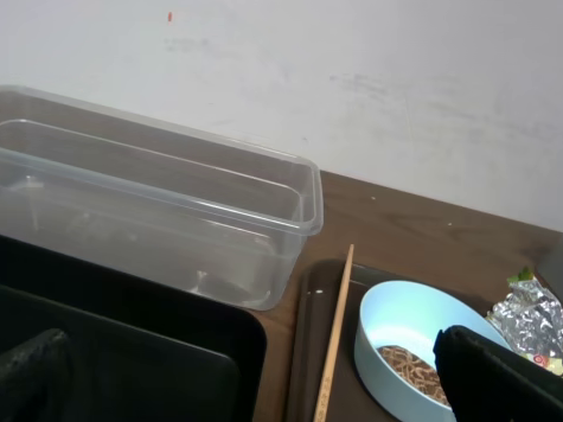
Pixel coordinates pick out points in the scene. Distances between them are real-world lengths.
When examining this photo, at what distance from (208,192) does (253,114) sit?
0.740 feet

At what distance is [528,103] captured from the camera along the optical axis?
1.846ft

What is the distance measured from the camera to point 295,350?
28.9cm

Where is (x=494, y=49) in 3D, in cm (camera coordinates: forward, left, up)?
(53.0, -28.4, 21.6)

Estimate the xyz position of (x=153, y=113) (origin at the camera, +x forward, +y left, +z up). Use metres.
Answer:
(0.594, 0.202, 0.154)

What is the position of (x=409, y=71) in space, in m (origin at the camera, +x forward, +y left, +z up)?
(0.548, -0.178, 0.195)

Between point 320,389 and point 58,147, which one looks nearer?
point 320,389

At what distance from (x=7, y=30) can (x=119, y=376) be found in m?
0.57

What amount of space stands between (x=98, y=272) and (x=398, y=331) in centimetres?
24.6

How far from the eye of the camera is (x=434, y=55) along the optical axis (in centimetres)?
53.7

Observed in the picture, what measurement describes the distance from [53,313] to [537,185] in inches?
26.62

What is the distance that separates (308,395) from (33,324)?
197 millimetres

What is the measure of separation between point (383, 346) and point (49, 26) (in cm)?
60.9

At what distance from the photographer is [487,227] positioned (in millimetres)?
599

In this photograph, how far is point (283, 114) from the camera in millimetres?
587

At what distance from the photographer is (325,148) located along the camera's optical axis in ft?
2.00

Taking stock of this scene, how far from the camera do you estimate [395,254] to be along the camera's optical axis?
0.46 m

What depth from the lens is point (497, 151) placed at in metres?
0.60

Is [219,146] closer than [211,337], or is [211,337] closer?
[211,337]

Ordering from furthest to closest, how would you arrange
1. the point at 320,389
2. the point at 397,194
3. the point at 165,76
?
the point at 397,194, the point at 165,76, the point at 320,389

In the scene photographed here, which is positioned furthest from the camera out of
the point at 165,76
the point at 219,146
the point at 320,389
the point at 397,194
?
the point at 397,194

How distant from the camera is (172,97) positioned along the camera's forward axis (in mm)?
582

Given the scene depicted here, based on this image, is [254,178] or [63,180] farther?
[254,178]
